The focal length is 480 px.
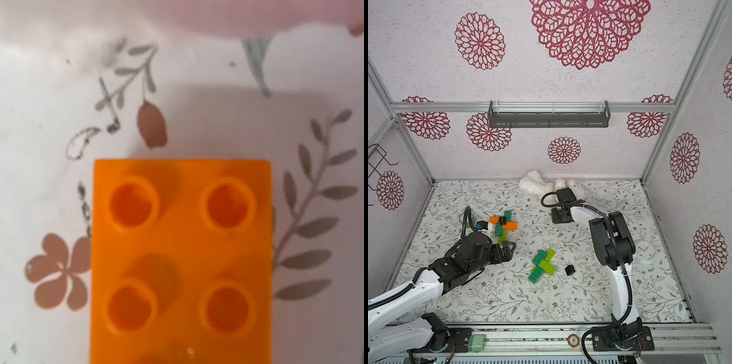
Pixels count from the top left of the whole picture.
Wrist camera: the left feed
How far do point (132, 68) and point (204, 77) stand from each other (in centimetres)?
1.7

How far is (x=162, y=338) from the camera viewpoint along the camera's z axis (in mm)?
84

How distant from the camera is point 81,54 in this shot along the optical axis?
0.11 metres

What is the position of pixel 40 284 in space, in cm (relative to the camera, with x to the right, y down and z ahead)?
(-3.2, 2.2, 11.0)

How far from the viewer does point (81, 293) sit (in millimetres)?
108

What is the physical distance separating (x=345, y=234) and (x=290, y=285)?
0.050 feet

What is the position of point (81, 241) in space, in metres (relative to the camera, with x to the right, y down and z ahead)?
(-0.023, 0.013, 0.109)

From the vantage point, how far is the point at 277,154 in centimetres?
10.5

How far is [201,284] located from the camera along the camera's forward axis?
85 millimetres

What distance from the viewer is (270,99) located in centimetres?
10.6

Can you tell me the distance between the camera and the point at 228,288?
85 mm

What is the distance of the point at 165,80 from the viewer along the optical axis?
0.359 feet

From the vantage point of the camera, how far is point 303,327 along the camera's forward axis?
3.96 inches

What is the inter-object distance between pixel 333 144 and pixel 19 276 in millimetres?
75

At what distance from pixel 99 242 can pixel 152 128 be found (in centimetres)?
3.2

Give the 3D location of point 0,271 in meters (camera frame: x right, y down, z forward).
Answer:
(-0.042, 0.019, 0.111)

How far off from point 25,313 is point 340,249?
71mm
